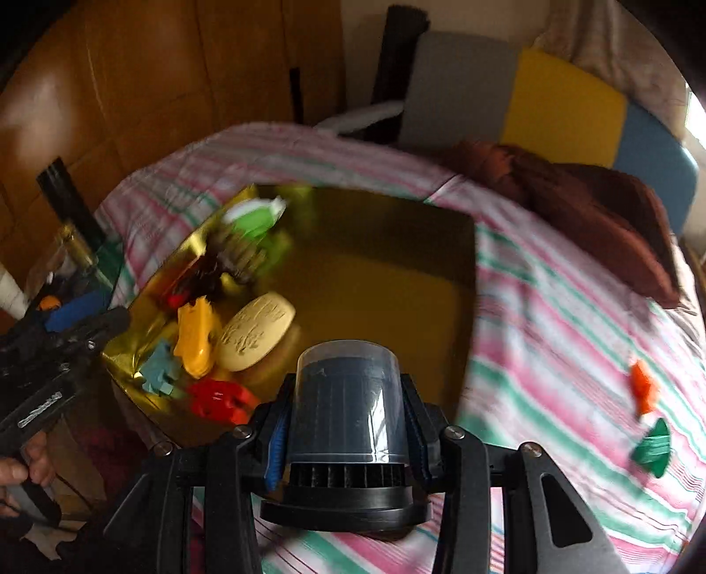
### If I'm looking through this camera, how far away is pixel x=308, y=300?
25.0 cm

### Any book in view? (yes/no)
no

### Where in the image can you see a gold tray?
x=375, y=274

